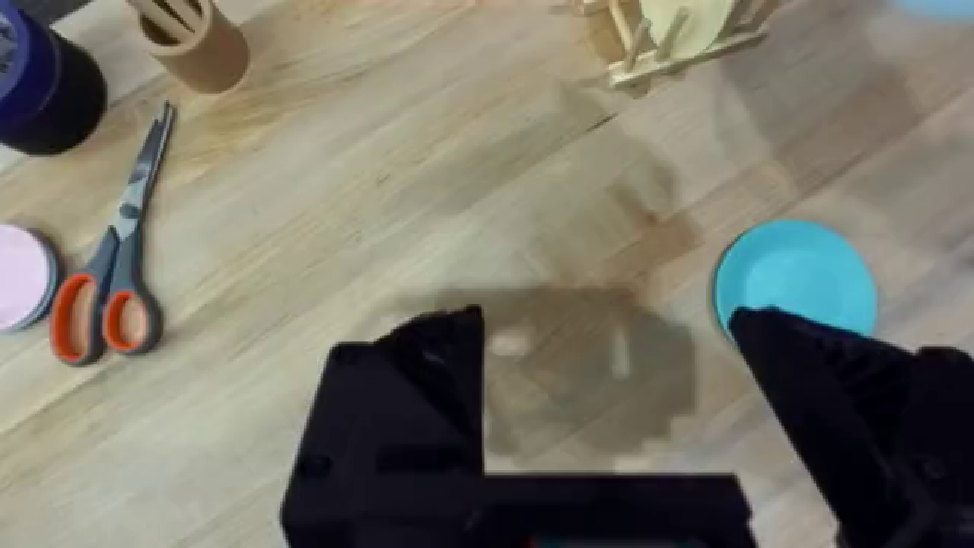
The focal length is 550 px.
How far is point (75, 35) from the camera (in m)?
0.451
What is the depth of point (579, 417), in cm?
40.2
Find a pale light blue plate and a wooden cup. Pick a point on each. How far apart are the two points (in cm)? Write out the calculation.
Pale light blue plate: pixel (793, 268), depth ~ 40.9 cm
Wooden cup: pixel (207, 61), depth ~ 40.6 cm
Difference across the image ~ 45.7 cm
Depth difference = 40.9 - 40.6 = 0.3 cm
Distance = sqrt(difference across the image**2 + depth difference**2) = sqrt(45.7**2 + 0.3**2) = 45.7 cm
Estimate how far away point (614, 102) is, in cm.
43.3
